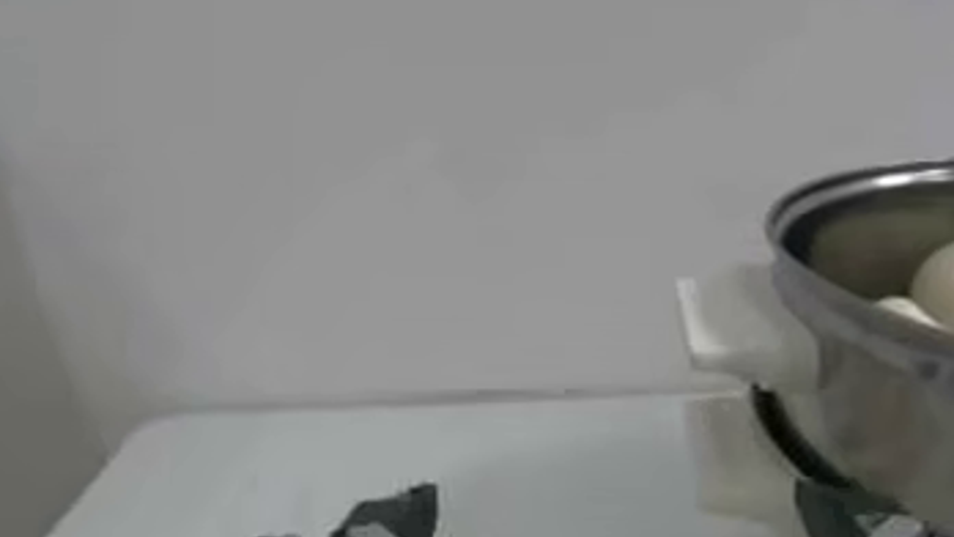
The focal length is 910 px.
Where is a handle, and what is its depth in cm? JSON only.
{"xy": [749, 343], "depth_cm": 31.9}
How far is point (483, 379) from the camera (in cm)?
71.2
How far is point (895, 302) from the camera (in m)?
0.401
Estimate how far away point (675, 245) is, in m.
0.678
